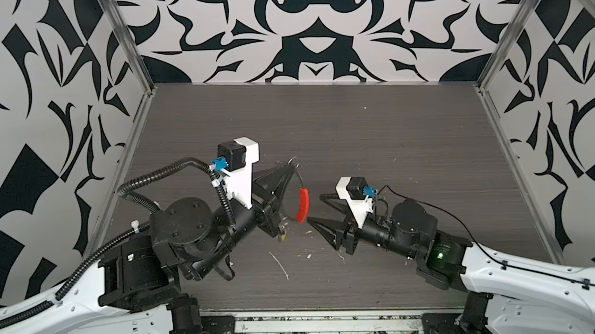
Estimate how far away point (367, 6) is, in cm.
105.4
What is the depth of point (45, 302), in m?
0.427
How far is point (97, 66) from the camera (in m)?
0.997
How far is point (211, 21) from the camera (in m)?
1.088
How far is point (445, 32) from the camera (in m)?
1.135
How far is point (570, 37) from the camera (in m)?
0.888
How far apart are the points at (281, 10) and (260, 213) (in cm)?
74.5
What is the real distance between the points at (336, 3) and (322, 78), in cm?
28.1
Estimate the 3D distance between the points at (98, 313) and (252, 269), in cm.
44.7
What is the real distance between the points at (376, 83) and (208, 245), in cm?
98.1
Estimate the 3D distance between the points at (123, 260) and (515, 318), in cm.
61.8
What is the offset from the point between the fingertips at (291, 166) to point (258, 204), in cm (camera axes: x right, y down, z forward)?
-4.3, 4.0, -9.0
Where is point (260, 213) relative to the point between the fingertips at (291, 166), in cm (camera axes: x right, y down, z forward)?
-4.0, 5.3, -8.5
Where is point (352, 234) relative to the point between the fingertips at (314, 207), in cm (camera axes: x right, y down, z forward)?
6.4, 2.5, -8.9
